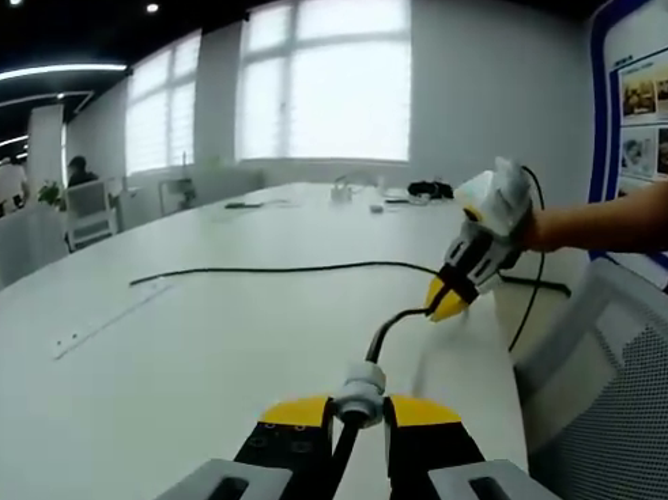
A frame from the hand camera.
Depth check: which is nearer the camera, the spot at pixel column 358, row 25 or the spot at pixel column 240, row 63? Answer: The spot at pixel column 358, row 25.
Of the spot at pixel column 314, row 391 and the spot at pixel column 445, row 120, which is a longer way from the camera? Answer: The spot at pixel column 445, row 120, it's more distant.
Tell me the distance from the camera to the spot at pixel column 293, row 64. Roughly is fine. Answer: It's roughly 8 feet from the lens.
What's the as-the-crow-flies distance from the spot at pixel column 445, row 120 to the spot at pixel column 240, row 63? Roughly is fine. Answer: Roughly 7 feet.
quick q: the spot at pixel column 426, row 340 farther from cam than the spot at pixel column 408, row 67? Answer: nope
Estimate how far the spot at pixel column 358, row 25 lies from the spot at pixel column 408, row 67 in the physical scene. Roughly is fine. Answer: My estimate is 2 feet.
